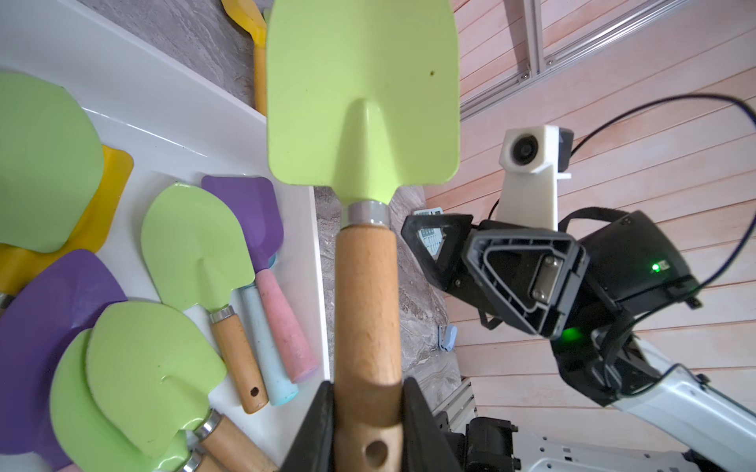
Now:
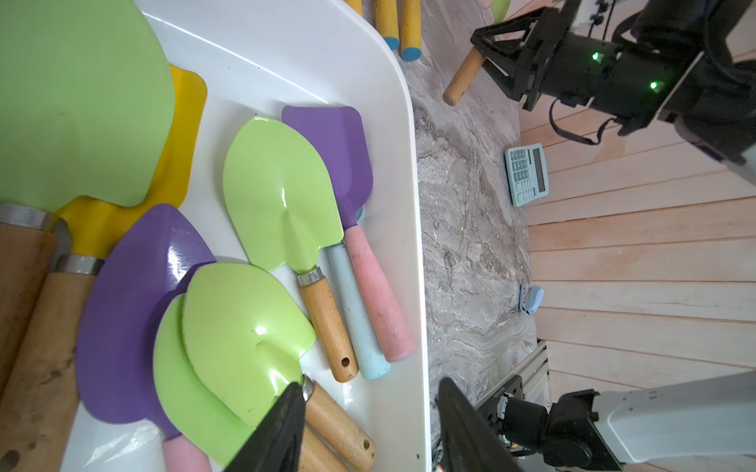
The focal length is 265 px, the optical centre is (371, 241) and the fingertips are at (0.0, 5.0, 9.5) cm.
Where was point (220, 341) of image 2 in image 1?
[124, 373]
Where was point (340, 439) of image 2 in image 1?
[246, 469]
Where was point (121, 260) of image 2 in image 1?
[31, 297]
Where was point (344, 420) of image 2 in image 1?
[251, 450]
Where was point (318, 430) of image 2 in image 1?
[222, 461]
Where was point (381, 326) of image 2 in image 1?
[285, 351]
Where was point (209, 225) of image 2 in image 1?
[125, 270]
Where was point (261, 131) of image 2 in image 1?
[179, 194]
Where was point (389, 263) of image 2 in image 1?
[297, 300]
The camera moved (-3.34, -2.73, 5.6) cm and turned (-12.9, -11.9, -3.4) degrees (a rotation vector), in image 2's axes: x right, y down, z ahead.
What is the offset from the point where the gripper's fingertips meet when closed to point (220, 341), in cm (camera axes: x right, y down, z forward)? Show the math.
Match in image 1: (124, 373)
Lens distortion: small
With the camera's turn undone = (124, 373) rotated by (12.9, 11.9, 3.4) degrees = (219, 282)
Shift in y = 282 − 341 = -59 px
Pixels from centre = 282 − 241 = 41 px
Depth = (focal length × move down − pixels from centre × move ahead) / shift = (265 × (-2.73) − 41 × 5.6) / (-59) = (-723.45 − 229.6) / (-59) = -953.05 / (-59) = 16.2 cm
Right of the camera ≈ -9.2 cm
Down from the camera ≈ 5.7 cm
From the fingertips = (right, down, depth) − fingertips = (-9.2, 5.7, 16.2) − (0.0, 5.0, 9.5) = (-9.2, 0.7, 6.7) cm
Would closing now pinch that exact spot? no
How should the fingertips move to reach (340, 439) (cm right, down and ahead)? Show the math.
Match in image 1: (246, 469)
Lens distortion: small
With the camera's turn undone = (246, 469) rotated by (12.9, 11.9, 3.4) degrees = (311, 365)
Shift in y = 365 − 439 = -74 px
Pixels from centre = 365 − 241 = 124 px
Depth = (focal length × move down − pixels from centre × move ahead) / shift = (265 × (-2.73) − 124 × 5.6) / (-74) = (-723.45 − 694.4) / (-74) = -1417.85 / (-74) = 19.2 cm
Right of the camera ≈ -2.2 cm
Down from the camera ≈ 13.5 cm
From the fingertips = (right, down, depth) − fingertips = (-2.2, 13.5, 19.2) − (0.0, 5.0, 9.5) = (-2.2, 8.5, 9.7) cm
Would closing now pinch that exact spot? no
